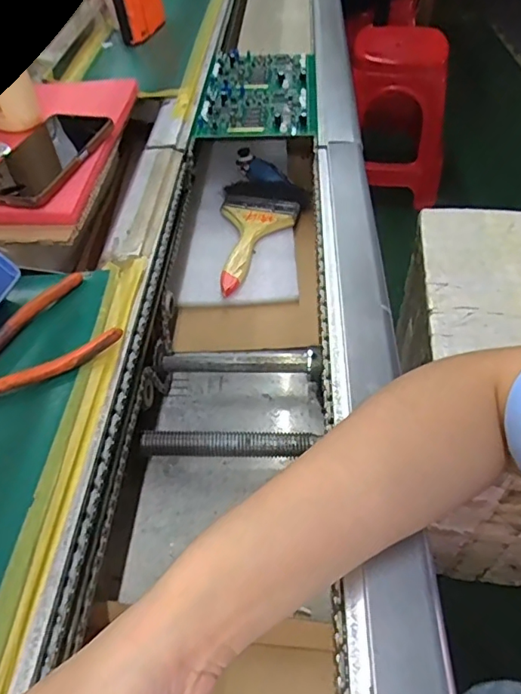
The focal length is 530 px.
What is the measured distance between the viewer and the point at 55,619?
278 millimetres

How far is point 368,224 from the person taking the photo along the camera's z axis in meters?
0.476

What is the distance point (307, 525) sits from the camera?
0.236 m

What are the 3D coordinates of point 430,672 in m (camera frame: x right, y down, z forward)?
(0.079, 0.151, 0.245)

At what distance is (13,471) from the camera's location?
32.6cm

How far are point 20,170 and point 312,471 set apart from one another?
56.6cm

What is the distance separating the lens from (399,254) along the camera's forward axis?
5.974ft

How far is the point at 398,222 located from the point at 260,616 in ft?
5.778

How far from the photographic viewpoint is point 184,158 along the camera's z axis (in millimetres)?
602

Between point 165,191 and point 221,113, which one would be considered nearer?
point 165,191

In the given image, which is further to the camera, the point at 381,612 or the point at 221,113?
the point at 221,113

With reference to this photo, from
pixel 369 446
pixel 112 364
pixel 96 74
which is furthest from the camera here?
pixel 96 74

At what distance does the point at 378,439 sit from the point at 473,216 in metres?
0.791

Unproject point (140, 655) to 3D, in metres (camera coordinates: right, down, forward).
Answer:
(-0.045, 0.115, 0.196)

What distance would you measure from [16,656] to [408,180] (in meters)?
1.835

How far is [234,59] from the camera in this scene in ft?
2.587

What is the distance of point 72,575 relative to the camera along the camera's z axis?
0.295 metres

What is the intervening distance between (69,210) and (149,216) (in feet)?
0.240

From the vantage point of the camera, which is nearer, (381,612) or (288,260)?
(381,612)

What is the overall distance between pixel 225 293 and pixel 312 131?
235mm

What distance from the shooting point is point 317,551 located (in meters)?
0.235

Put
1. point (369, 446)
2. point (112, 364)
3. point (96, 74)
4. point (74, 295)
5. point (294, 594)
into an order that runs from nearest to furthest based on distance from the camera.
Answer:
point (294, 594)
point (369, 446)
point (112, 364)
point (74, 295)
point (96, 74)

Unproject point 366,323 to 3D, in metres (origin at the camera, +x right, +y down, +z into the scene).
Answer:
(0.079, -0.017, 0.391)
